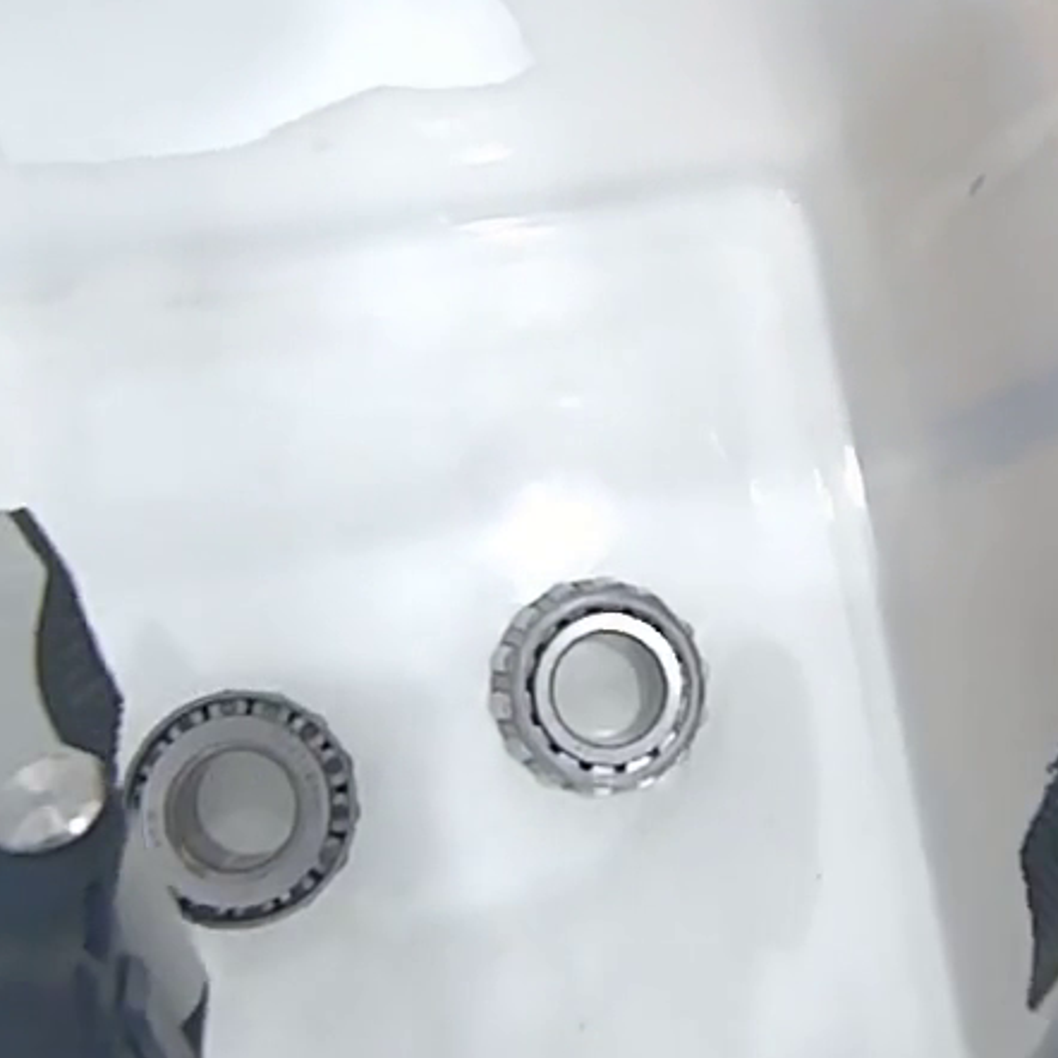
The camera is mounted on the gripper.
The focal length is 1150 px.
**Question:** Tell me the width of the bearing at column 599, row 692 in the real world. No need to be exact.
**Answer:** 4 cm

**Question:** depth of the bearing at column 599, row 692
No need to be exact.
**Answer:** 20 cm

